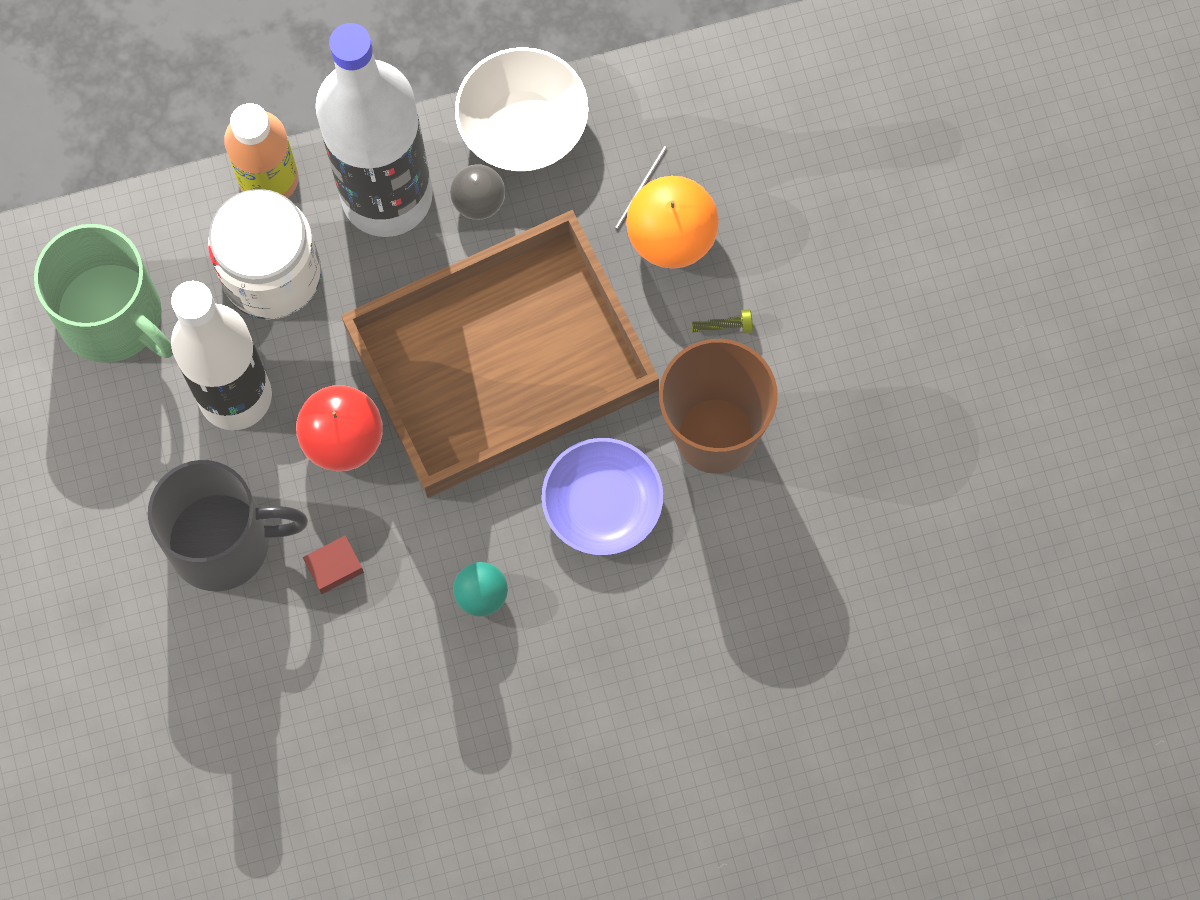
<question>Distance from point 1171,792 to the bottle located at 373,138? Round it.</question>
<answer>79 centimetres.</answer>
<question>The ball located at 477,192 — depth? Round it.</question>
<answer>240 centimetres.</answer>
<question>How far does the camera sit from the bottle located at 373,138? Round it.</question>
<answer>225 centimetres.</answer>
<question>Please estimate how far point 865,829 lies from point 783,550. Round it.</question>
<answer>23 centimetres.</answer>
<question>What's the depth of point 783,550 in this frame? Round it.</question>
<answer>235 centimetres.</answer>
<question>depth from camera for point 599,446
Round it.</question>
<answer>237 centimetres.</answer>
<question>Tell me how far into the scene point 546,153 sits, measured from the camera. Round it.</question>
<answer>245 centimetres.</answer>
